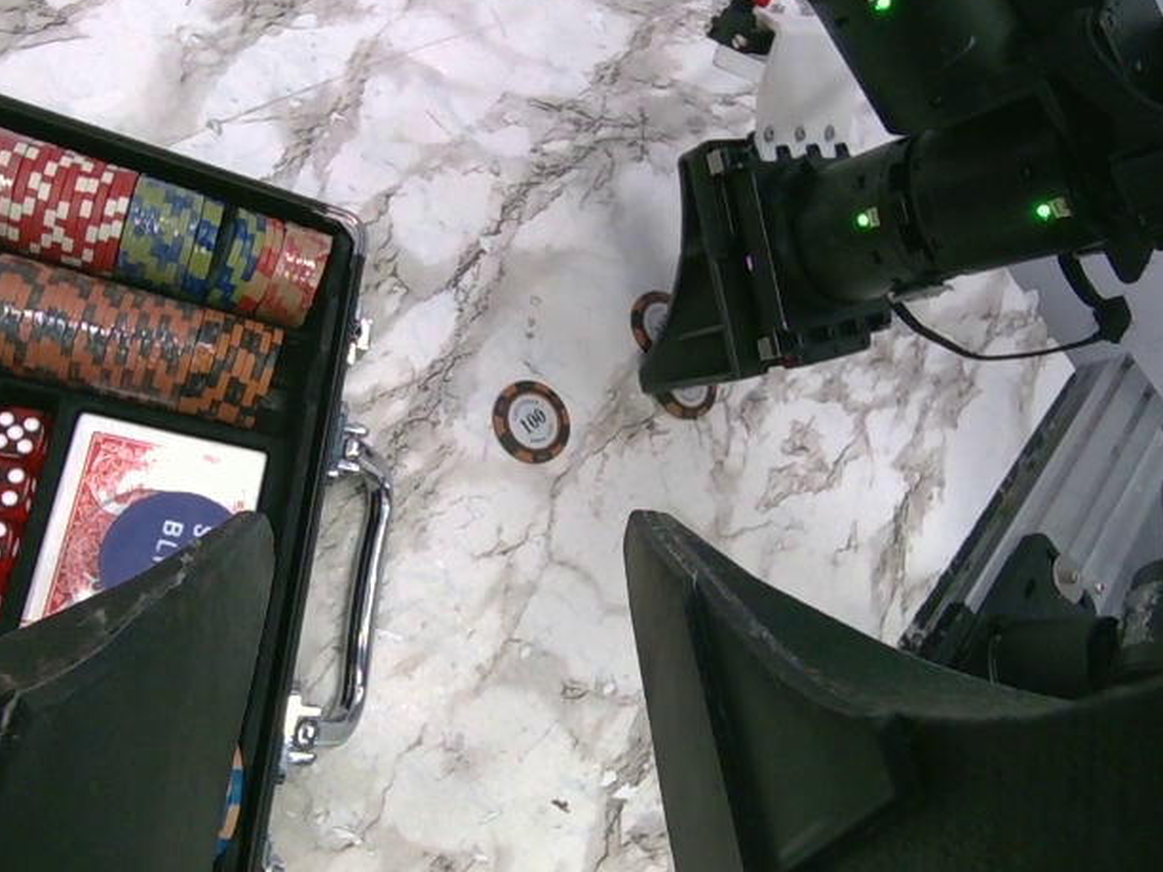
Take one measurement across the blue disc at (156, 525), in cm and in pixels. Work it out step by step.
True span ≈ 3.8 cm
Endpoints: (98, 559), (203, 498)
Apparent span = √((203 - 98)² + (559 - 498)²) = 121 px
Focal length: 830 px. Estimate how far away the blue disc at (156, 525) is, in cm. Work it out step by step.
Distance = focal length × true span / apparent span = 830 × 3.8 / 121 = 26.1 cm
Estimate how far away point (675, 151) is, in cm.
48.2
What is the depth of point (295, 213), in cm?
32.7
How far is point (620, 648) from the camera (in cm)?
38.1
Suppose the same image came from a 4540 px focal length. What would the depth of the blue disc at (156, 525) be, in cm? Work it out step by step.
Distance = focal length × true span / apparent span = 4540 × 3.8 / 121 = 142.6 cm
